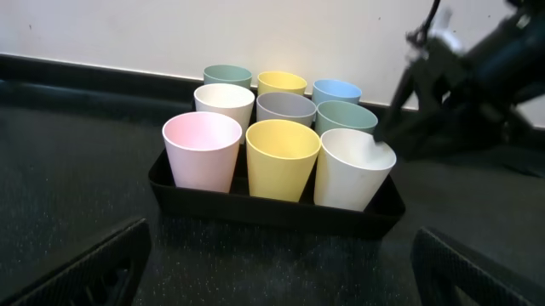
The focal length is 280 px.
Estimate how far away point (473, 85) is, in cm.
20.0
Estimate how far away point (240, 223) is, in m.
0.296
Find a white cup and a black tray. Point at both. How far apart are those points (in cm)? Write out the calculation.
White cup: at (347, 178), depth ≈ 26.5 cm
Black tray: at (233, 206), depth ≈ 27.7 cm
Gap across the image ≈ 11.4 cm
Depth gap = 27.7 - 26.5 = 1.2 cm
Total distance = sqrt(gap across the image^2 + depth gap^2) = sqrt(11.4^2 + 1.2^2) = 11.5 cm
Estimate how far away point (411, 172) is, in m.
0.423
